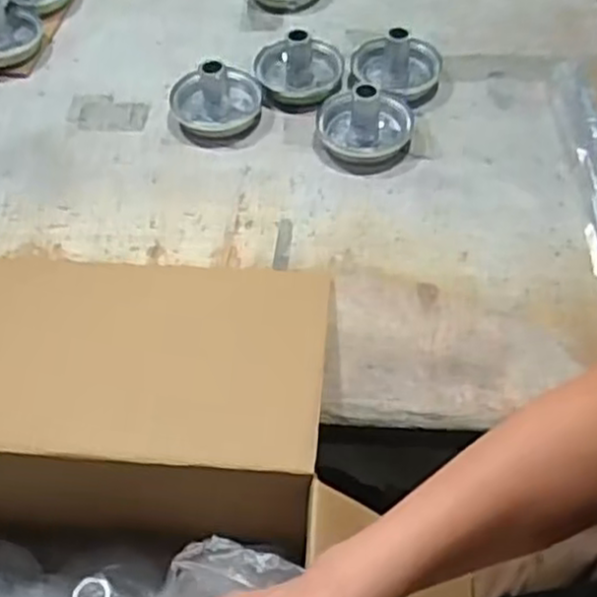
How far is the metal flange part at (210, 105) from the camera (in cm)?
74.2
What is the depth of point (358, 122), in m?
0.684
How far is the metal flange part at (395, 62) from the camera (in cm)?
76.9
